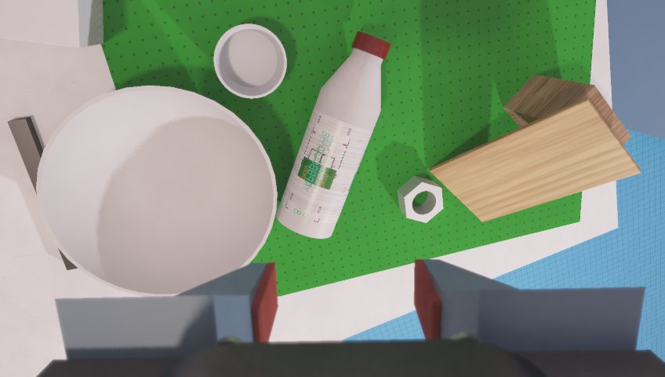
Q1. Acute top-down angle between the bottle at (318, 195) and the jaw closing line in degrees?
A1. 67 degrees.

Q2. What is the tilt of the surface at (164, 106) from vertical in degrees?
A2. 41 degrees.

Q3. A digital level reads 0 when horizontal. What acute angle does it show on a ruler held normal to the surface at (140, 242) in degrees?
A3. 46 degrees.

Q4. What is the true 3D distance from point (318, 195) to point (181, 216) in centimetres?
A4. 13.2cm.

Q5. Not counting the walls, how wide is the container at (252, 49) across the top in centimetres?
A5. 5.2cm.

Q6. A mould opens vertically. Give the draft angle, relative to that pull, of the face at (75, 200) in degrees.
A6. 37 degrees.

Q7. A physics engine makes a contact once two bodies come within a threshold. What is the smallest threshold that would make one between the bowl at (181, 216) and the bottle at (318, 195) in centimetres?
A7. 1.4cm.

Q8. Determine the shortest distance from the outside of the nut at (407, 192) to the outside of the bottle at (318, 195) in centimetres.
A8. 5.9cm.

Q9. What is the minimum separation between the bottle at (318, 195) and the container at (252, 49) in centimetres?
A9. 3.3cm.

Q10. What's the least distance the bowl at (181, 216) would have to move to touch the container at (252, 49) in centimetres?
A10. 1.8cm.

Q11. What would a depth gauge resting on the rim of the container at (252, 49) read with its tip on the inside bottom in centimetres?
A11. 2.5cm.

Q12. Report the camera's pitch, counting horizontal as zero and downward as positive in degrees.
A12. 66 degrees.

